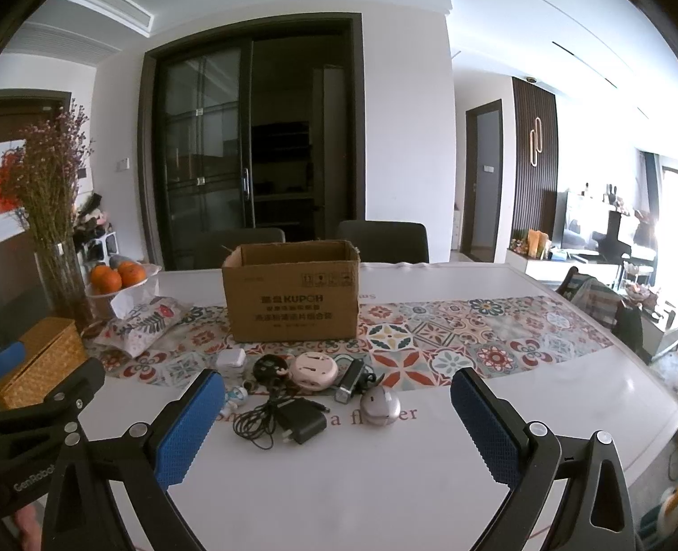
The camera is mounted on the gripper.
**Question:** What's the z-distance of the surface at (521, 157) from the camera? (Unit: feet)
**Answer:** 7.3 ft.

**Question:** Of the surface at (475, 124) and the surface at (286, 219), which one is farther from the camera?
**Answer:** The surface at (475, 124).

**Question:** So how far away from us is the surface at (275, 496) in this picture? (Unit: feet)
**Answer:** 0.7 ft.

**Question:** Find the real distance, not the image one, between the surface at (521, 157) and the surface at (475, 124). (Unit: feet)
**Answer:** 4.1 ft.

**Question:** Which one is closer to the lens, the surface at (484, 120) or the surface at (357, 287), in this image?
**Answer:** The surface at (357, 287).

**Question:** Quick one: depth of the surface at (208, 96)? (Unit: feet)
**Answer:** 4.8 ft.

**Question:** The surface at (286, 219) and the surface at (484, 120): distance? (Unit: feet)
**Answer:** 10.0 ft.

